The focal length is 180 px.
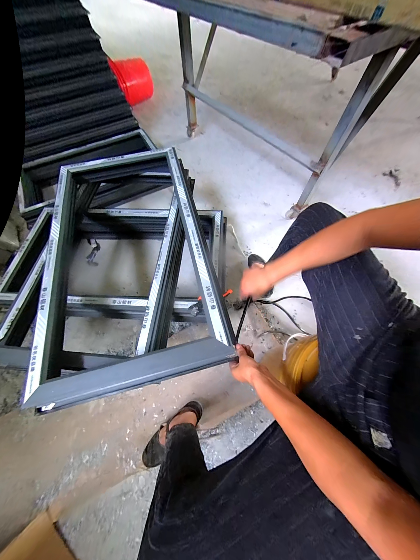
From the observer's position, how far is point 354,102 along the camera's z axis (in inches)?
23.36

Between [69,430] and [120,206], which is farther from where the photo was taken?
[120,206]

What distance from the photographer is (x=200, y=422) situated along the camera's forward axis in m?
0.69

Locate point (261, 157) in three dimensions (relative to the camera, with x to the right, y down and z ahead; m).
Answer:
(0.402, -0.957, 1.388)

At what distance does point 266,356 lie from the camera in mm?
736

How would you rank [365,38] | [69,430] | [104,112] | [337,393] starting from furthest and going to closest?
[104,112] > [69,430] > [365,38] > [337,393]

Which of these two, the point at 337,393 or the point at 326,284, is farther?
the point at 326,284

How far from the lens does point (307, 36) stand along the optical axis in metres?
0.43

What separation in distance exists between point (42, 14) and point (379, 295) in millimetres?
1821

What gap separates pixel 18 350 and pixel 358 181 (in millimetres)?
1923

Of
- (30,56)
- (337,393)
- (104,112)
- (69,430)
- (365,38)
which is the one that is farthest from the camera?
(104,112)

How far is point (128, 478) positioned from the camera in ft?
2.06

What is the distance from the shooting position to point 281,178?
1249 mm

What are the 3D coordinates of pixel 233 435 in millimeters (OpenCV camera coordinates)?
(91, 594, 680)

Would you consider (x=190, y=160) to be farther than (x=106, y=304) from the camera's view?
Yes

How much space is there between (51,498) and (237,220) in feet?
4.59

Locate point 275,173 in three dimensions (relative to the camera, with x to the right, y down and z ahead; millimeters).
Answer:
(466, -763, 1272)

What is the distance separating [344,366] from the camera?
13.87 inches

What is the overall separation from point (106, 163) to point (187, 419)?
1045mm

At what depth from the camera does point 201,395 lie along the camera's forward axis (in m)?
0.72

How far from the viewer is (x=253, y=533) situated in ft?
0.81

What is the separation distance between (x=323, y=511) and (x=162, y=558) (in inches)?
8.97

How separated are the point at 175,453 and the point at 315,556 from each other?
0.977ft
